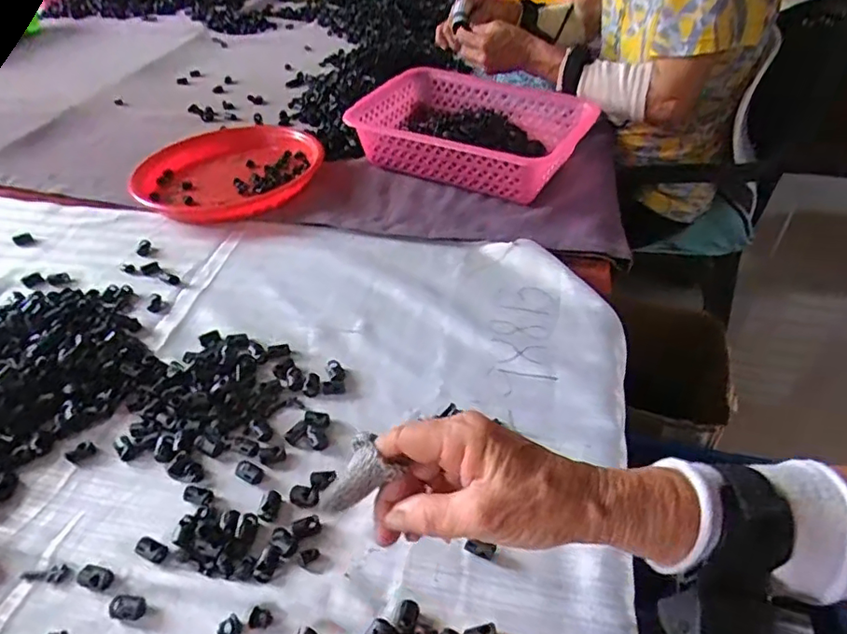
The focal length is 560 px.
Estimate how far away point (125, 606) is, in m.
0.353
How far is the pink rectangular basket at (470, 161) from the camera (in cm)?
70.6
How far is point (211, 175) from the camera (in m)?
0.732
